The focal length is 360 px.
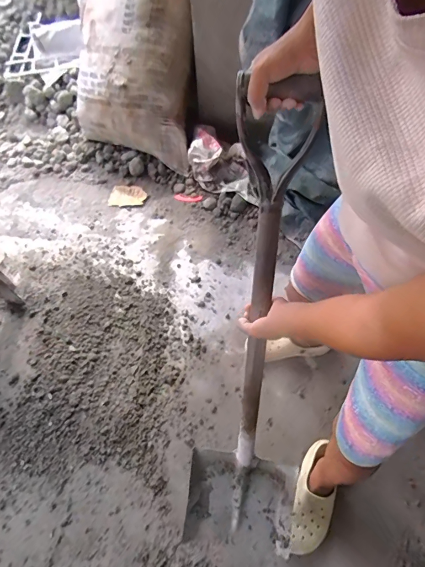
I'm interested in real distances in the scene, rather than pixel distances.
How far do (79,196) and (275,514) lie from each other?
4.606 feet

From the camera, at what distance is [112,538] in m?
0.91

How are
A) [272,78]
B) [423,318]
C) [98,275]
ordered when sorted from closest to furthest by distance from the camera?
[423,318] < [272,78] < [98,275]

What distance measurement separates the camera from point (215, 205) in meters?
1.52

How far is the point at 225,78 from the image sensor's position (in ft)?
5.22

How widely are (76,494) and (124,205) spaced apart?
1.08 m

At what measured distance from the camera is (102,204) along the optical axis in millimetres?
1569

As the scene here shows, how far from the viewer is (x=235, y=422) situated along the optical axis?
1059 millimetres

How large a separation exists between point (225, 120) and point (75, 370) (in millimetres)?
1320

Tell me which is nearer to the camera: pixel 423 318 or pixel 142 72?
pixel 423 318

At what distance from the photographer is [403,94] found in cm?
18.6

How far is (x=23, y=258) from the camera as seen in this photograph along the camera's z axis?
1437mm

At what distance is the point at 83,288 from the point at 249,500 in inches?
34.35

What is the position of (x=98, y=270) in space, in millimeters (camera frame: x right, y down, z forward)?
(-432, -51, 1374)

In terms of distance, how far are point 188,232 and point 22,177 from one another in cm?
89.6

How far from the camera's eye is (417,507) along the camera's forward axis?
3.071 feet

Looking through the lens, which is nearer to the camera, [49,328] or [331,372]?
[331,372]

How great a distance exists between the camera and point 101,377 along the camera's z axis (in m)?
1.13

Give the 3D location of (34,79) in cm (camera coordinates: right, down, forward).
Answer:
(-91.5, -105.2, 187.0)

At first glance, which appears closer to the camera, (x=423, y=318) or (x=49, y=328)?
(x=423, y=318)

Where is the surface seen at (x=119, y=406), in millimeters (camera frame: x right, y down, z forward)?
(-273, 363, 1072)

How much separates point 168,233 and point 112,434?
0.76 metres

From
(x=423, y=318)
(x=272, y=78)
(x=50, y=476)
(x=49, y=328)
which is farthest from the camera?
(x=49, y=328)
